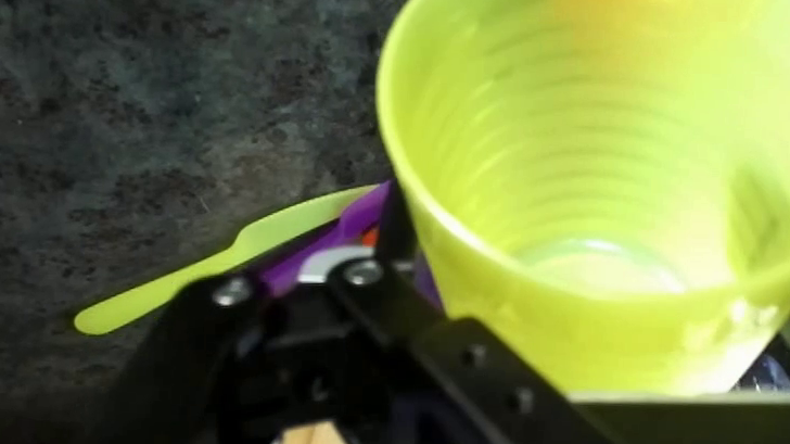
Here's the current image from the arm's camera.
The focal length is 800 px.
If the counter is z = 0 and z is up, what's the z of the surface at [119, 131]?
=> Its height is 0 millimeters.
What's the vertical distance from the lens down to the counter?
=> It's 234 millimeters up.
